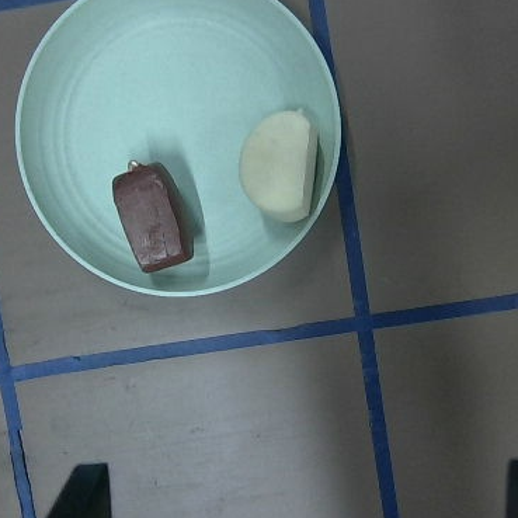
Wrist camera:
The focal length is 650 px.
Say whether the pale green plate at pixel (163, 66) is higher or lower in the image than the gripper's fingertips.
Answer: Higher.
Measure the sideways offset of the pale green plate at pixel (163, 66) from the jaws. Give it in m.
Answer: Left: 0.070 meters.
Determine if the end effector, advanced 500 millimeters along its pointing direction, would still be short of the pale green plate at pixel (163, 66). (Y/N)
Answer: N.
